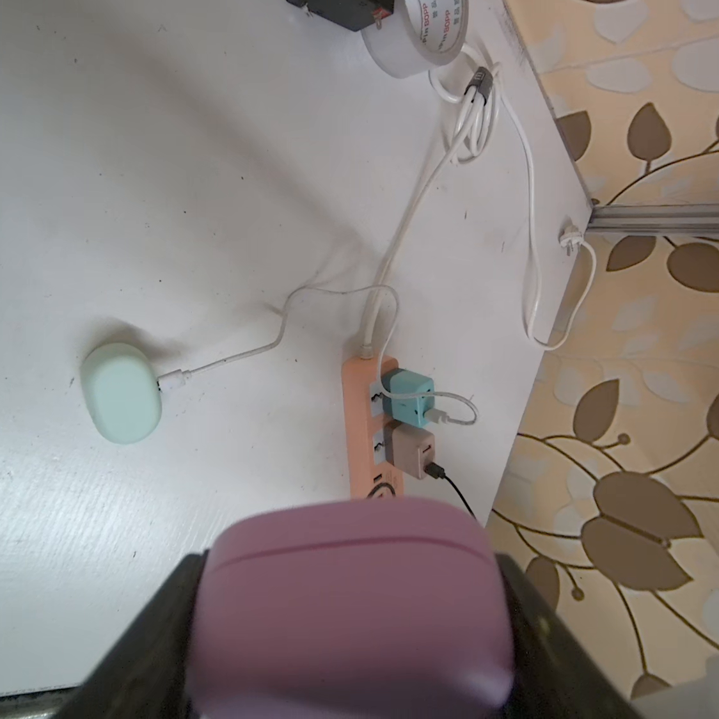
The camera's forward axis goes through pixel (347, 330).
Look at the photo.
[request] What are the coordinates, in inches, of the teal charger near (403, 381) in a camera-centered frame with axes x right, y down, z forward?
[reply] [2.0, 1.6, 15.3]
